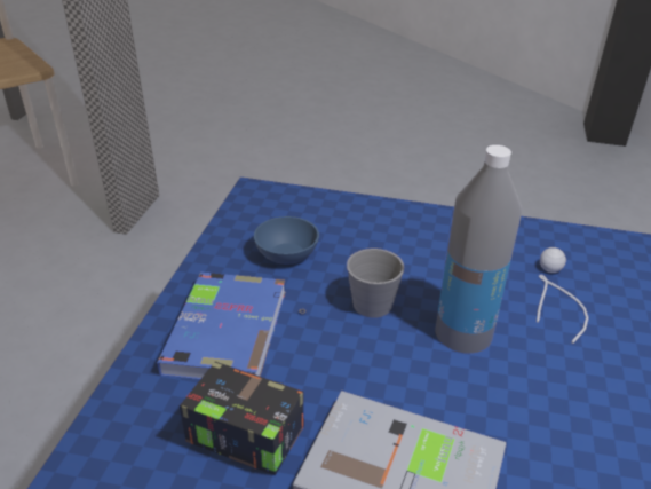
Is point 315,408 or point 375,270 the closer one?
point 315,408

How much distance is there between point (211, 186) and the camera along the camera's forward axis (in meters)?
2.621

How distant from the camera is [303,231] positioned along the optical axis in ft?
3.784

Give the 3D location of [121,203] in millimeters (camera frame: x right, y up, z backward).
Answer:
(-691, 140, -2273)

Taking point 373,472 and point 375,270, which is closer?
point 373,472

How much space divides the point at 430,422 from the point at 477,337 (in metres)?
0.169

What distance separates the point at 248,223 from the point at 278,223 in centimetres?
8.3

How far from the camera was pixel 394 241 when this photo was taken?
1176 mm

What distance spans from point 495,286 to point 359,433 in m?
0.271

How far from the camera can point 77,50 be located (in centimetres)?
196.6

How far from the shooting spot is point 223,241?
1.169 meters

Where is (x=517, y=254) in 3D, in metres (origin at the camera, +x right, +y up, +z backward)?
(0.344, -0.018, -1.147)

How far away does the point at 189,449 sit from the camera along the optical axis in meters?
0.814

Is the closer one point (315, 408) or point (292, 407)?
point (292, 407)

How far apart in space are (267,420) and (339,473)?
10.4cm

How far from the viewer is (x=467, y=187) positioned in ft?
2.741

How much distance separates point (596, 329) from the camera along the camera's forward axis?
99.2 centimetres
